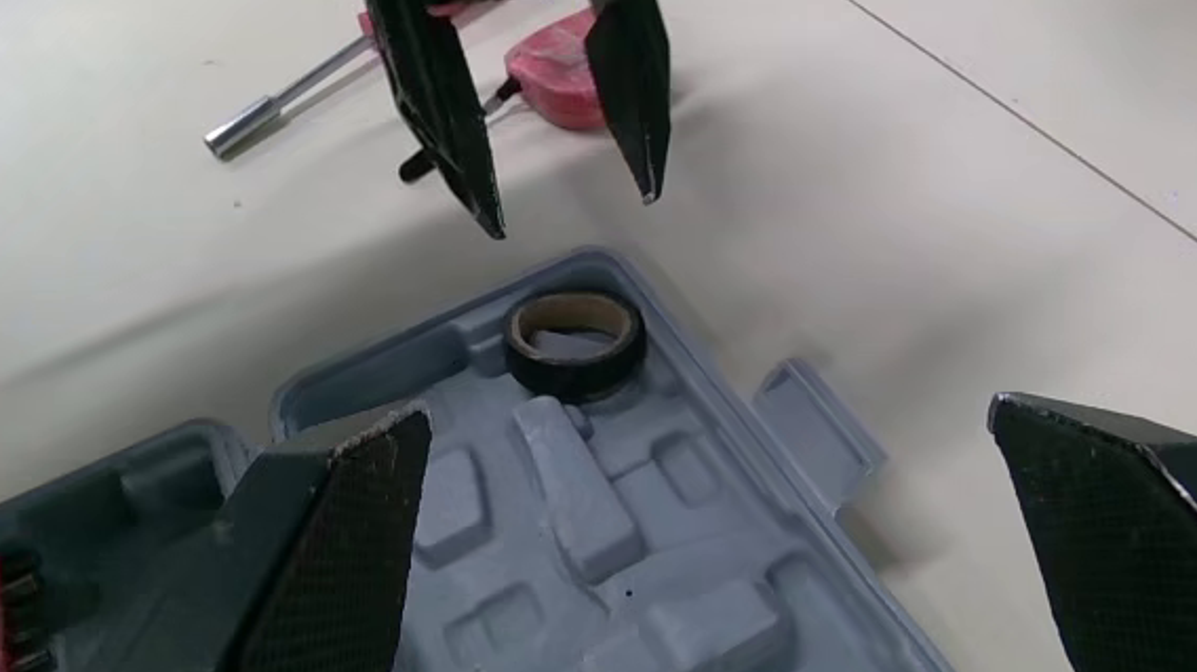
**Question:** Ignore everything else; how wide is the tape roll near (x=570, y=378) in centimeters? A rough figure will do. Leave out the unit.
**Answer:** 4

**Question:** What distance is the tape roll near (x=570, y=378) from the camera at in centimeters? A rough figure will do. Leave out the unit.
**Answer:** 25

